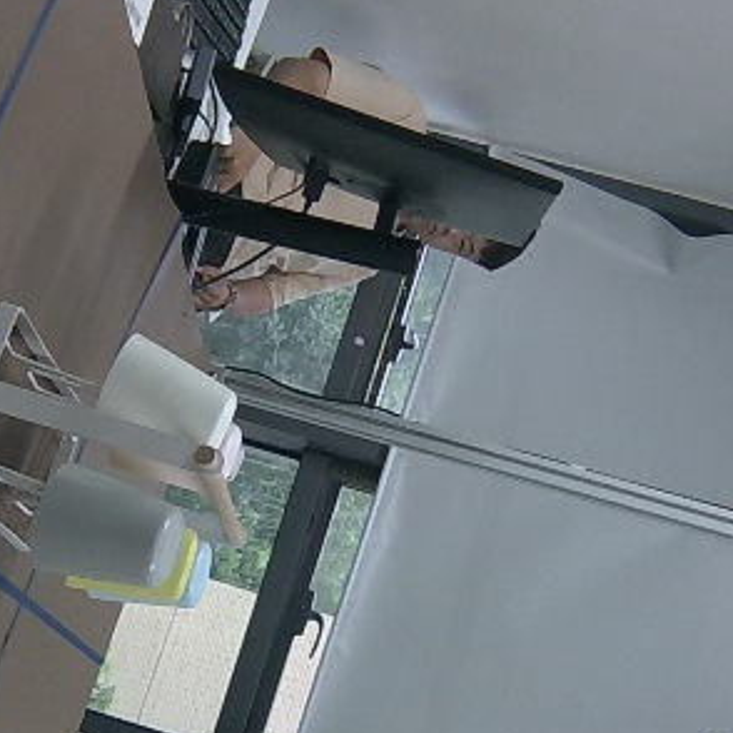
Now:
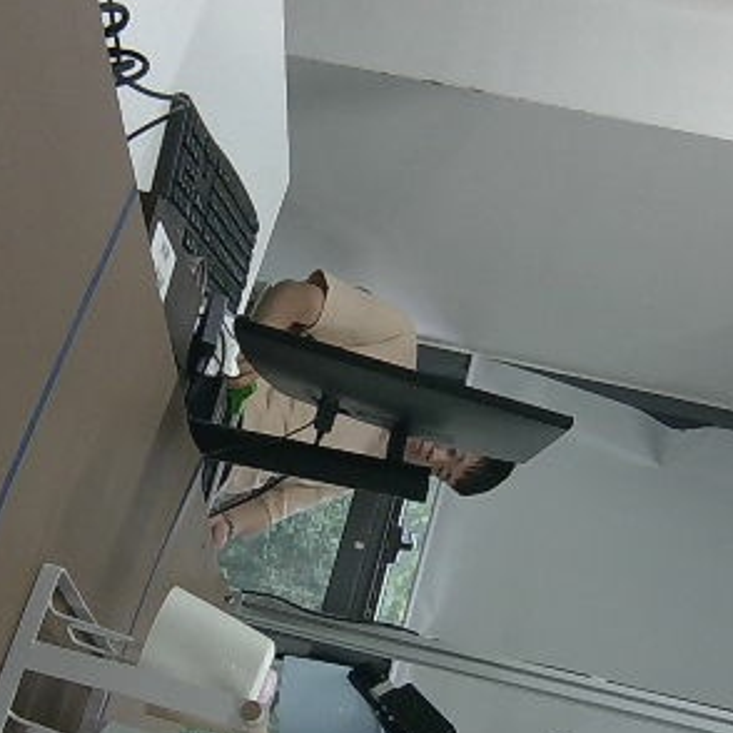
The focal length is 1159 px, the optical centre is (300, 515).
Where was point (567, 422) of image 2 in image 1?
[558, 188]
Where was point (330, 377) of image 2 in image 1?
[318, 138]
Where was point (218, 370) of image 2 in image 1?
[208, 135]
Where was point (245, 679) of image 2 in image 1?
[203, 426]
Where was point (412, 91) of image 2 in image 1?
out of view
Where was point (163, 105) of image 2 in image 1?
out of view
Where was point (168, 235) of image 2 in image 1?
out of view
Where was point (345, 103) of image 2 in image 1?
out of view
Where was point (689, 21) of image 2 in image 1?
out of view
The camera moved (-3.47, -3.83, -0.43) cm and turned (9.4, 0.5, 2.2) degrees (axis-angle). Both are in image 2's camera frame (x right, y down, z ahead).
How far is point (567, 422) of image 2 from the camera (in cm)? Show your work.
Match in image 1: (558, 188)
Lens distortion: small
Corrected for the turn = (558, 188) rotated by (-9.4, -0.5, -2.2) degrees = (531, 377)
Parallax in y = 377 - 422 = -45 px
Pixels from centre = 377 - 515 = -138 px
Depth = (focal length · move down - pixels from centre · move ahead) / parallax = (1159 · (-3.83) - (-138) · (-0.43)) / (-45) = (-4438.97 - 59.34) / (-45) = -4498.31 / (-45) = 100.0 cm
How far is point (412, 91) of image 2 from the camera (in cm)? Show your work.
Match in image 1: out of view, so can't triangulate
Depth ≈ 234.1 cm
